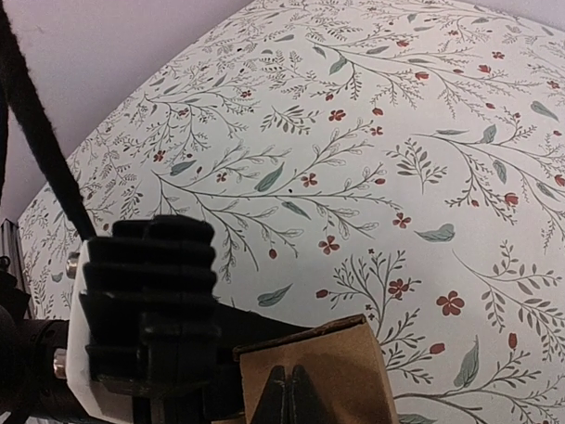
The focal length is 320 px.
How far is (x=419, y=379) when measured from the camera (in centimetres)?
15.4

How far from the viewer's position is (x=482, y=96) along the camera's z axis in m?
0.25

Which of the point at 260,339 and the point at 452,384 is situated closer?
the point at 260,339

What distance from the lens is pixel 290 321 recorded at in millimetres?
201

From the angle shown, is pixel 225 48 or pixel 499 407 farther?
pixel 225 48

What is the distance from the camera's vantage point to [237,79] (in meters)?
0.39

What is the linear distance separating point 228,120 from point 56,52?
37.1 centimetres

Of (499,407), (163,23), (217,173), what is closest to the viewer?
(499,407)

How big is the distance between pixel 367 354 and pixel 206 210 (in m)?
0.21

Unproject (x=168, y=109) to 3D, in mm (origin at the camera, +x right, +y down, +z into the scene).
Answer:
(-160, -144, 408)

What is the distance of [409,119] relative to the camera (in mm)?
260

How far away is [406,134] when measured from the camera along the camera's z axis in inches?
9.97

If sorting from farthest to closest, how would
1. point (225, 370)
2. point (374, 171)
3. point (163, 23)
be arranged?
point (163, 23)
point (374, 171)
point (225, 370)

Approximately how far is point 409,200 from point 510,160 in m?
0.10

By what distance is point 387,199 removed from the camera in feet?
0.74

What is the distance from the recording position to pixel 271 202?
259mm

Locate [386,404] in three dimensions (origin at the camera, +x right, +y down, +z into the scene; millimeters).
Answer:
(32, 60, 83)

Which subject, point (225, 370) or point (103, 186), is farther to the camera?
point (103, 186)

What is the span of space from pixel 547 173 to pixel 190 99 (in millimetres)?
414

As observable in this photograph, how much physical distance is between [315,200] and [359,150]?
0.06 m

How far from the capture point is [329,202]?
24.1 cm

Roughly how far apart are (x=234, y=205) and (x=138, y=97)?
1.119 ft

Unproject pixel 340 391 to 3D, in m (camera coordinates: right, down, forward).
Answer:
(0.019, 0.058, 0.090)
